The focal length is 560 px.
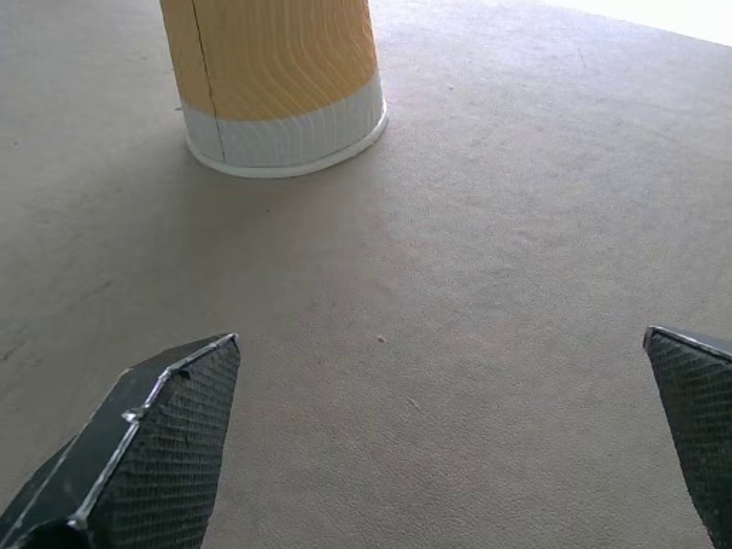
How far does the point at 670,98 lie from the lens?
0.239 meters

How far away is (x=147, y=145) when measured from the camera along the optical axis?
9.20 inches

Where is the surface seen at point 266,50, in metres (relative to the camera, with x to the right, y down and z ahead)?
(-0.032, -0.072, 0.186)

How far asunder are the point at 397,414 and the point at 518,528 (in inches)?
1.47

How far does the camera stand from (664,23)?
0.295 meters

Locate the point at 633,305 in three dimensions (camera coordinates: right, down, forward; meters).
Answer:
(0.075, 0.009, 0.158)

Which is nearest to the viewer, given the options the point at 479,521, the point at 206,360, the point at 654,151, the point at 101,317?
the point at 206,360

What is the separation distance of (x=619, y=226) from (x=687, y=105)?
9.2 centimetres

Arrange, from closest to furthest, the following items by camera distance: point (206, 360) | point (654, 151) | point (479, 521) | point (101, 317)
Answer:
point (206, 360) → point (479, 521) → point (101, 317) → point (654, 151)

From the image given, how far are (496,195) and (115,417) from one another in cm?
15.5

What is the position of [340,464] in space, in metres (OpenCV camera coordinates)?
(-0.006, 0.043, 0.130)

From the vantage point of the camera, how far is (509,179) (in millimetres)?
203

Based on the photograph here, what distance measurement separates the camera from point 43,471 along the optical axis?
0.063 meters

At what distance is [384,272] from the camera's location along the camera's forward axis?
173 mm

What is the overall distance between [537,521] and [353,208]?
0.116 metres

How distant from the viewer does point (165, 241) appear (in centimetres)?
19.1

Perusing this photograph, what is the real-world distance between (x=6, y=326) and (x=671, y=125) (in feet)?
0.797

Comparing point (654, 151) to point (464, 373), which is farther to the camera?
point (654, 151)

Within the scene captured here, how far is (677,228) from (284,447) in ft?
0.457

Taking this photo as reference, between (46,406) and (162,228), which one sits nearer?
(46,406)

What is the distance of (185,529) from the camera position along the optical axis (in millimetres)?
75

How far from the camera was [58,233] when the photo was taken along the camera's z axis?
0.641 ft
